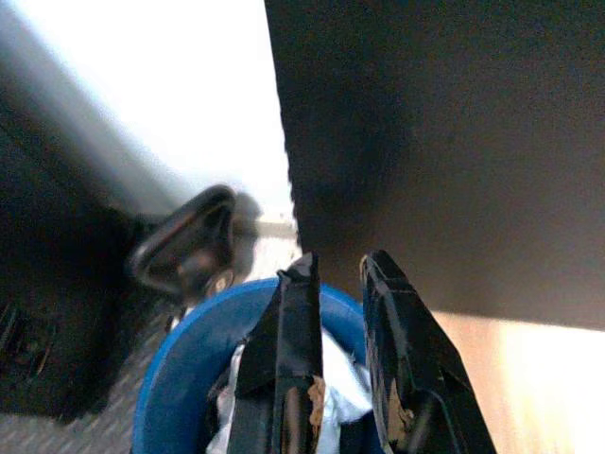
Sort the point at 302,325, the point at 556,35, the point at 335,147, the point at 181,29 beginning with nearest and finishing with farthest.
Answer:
the point at 302,325, the point at 556,35, the point at 335,147, the point at 181,29

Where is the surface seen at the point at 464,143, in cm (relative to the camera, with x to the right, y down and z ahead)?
(14.5, -7.1, 34.2)

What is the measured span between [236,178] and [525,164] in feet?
1.632

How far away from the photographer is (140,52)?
1.624 ft

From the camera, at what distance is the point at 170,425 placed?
453mm

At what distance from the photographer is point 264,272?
30.99 inches

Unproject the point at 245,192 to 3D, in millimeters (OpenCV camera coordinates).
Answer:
(-114, -59, 759)

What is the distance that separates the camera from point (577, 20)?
9.36 inches

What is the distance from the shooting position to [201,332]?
51.0 centimetres

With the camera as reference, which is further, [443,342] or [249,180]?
[249,180]

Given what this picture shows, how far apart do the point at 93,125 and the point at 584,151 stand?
0.693 meters

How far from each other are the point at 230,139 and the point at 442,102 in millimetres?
394

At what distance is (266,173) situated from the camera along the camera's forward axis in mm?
693

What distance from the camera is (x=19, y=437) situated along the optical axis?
27.51 inches

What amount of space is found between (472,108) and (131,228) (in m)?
0.719

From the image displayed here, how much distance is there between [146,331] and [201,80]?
52.0cm

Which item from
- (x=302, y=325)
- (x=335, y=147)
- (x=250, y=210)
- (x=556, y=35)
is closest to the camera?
(x=302, y=325)

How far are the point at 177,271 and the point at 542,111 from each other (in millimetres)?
579

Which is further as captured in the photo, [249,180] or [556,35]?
[249,180]

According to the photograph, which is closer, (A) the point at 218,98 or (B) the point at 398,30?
(B) the point at 398,30

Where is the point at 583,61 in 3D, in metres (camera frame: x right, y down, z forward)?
(0.191, -0.109, 0.259)

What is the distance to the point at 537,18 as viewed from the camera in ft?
0.790

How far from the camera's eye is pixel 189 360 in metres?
0.502
